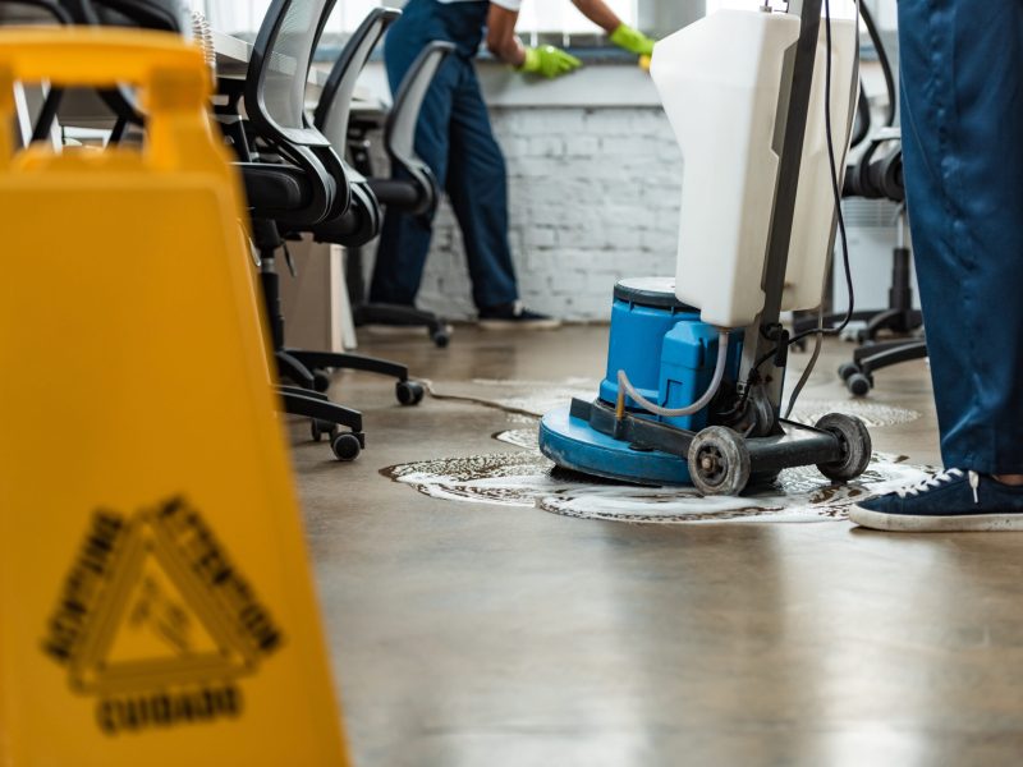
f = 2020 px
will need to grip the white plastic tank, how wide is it 0.28 metres
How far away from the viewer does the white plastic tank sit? 3.49 metres
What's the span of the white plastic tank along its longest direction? 0.55 metres
